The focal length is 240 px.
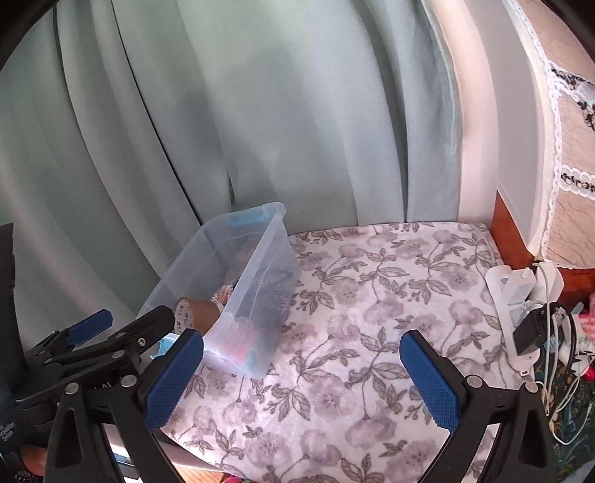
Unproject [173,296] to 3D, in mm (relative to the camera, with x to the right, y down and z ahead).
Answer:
(-233, 99, 390)

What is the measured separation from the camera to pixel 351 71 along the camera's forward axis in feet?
0.978

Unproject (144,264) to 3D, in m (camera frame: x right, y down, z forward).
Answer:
(-0.361, 0.047, 0.469)

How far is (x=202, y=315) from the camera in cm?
33.7

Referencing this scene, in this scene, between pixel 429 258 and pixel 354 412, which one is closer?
pixel 354 412

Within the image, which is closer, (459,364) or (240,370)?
(459,364)

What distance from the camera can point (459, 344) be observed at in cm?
26.3

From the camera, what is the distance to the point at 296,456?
8.61 inches

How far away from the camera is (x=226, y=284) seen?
56.1 cm

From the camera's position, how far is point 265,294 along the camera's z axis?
0.359 metres

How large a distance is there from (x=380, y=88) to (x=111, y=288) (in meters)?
0.638

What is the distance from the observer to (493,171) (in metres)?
0.353

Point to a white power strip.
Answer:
(511,297)

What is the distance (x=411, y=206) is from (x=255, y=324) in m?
0.392

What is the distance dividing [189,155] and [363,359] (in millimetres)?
518

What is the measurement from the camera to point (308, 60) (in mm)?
307

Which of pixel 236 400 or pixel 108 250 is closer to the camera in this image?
pixel 236 400

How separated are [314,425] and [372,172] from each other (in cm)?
44.1
